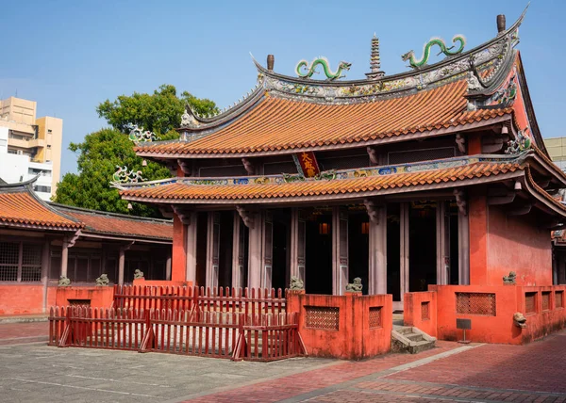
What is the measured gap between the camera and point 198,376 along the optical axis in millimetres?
9930

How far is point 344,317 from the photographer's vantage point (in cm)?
1196

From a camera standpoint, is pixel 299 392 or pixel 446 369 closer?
pixel 299 392

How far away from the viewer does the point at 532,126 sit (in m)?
22.3

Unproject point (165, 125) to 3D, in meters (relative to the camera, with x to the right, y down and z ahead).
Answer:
(-7.97, -5.15, 41.97)

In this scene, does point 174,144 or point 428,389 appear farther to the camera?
point 174,144

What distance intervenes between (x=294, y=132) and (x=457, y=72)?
594cm

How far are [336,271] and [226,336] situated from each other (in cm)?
726

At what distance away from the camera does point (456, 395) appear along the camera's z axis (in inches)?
325

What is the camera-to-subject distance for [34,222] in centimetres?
2183

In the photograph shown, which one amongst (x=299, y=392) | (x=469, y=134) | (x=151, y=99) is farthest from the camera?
(x=151, y=99)

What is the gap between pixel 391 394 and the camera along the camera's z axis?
333 inches

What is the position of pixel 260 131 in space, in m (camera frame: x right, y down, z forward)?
(-0.81, -2.56, 22.56)

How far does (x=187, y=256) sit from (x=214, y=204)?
7.50 ft

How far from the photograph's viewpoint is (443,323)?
15281mm

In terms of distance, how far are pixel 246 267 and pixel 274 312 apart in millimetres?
10035

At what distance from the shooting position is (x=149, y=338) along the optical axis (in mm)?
12867

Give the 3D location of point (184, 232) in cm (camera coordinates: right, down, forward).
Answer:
(-340, 106, 2130)

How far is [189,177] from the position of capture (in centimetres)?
2194

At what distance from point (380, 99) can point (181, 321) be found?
13533 mm

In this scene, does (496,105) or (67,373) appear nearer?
(67,373)

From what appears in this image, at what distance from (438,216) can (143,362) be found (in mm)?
9444

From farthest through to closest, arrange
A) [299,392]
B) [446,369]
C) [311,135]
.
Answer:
[311,135] > [446,369] > [299,392]
